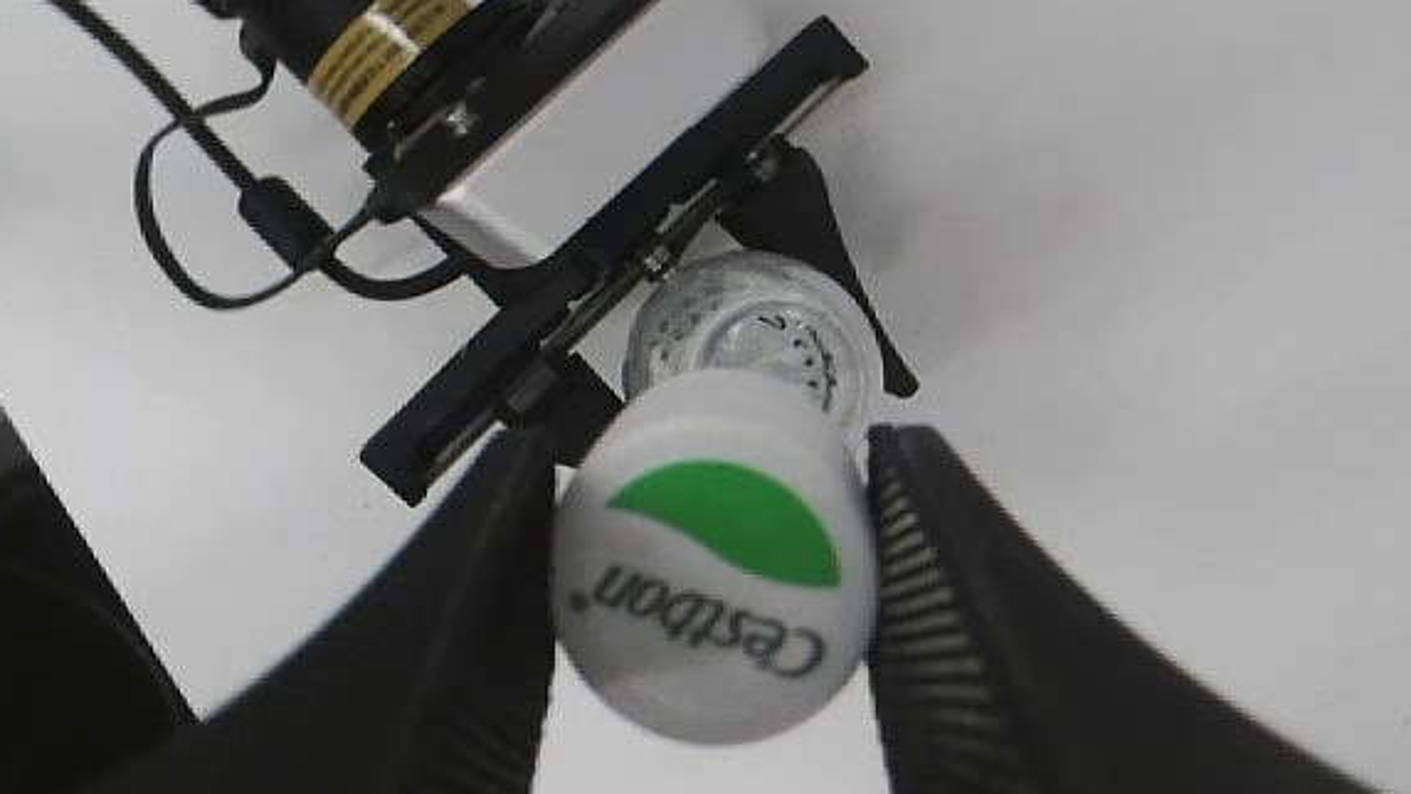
**Question:** Judging by the image, how wide do you think the cap is, in cm?
**Answer:** approximately 2.8cm

**Question:** Camera-to-cap range, in cm?
**Answer:** approximately 10.6cm

